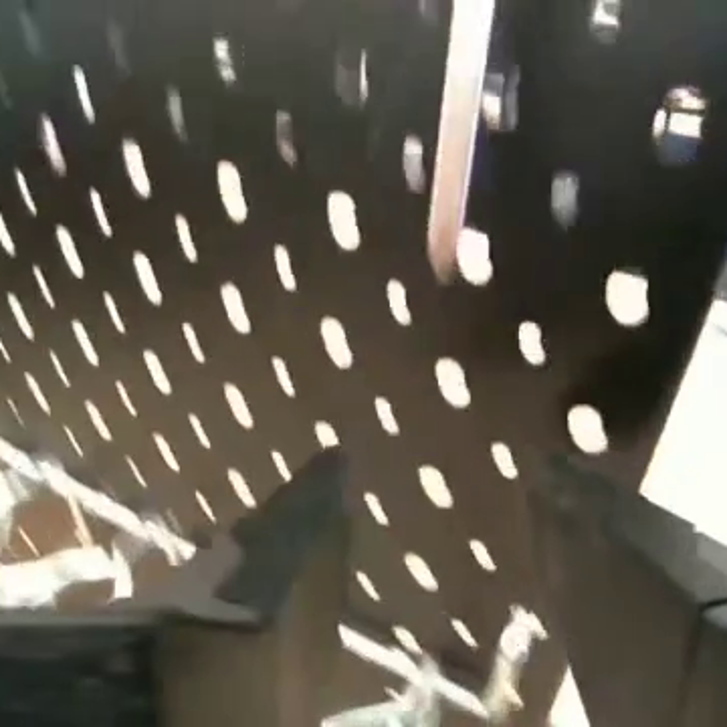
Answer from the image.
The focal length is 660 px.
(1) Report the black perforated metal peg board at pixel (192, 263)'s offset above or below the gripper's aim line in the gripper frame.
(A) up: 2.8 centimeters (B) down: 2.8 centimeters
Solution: A
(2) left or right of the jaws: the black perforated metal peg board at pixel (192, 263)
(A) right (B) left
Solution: B
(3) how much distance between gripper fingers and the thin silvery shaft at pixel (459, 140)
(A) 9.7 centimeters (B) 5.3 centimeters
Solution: B
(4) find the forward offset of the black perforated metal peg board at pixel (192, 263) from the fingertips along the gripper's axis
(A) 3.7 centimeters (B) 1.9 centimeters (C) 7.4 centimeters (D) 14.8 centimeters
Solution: A
